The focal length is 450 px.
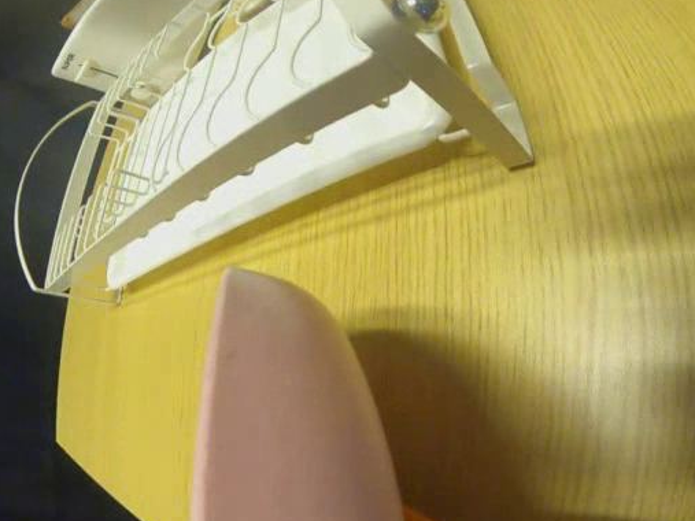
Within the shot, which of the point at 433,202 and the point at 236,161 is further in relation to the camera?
the point at 433,202

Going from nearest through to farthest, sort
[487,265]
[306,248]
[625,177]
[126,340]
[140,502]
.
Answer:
[625,177]
[487,265]
[306,248]
[140,502]
[126,340]

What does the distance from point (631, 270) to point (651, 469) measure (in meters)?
0.071

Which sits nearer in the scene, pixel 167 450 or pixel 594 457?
pixel 594 457

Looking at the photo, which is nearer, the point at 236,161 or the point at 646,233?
the point at 646,233

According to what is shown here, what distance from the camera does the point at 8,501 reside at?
601 millimetres

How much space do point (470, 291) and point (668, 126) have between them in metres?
0.105

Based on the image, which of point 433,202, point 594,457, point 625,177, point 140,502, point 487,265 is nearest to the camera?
point 594,457

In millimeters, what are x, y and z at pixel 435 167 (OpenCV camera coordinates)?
(38, -47, 191)

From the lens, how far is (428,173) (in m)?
0.193

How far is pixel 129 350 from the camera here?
35.8cm

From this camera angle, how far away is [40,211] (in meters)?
0.799

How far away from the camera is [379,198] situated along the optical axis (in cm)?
20.9

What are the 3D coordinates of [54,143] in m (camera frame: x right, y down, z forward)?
(-0.652, -0.334, 0.833)

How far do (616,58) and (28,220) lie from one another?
100.3 cm

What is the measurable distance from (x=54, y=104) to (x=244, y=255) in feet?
3.075

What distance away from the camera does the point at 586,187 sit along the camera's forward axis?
0.141 meters

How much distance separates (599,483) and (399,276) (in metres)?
0.119

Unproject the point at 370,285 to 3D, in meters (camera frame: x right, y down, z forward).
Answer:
(0.010, 0.012, 0.195)

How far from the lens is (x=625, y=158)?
13.3 cm

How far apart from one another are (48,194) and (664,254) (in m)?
1.037

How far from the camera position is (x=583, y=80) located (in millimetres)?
152

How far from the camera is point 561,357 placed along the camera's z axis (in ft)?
0.424
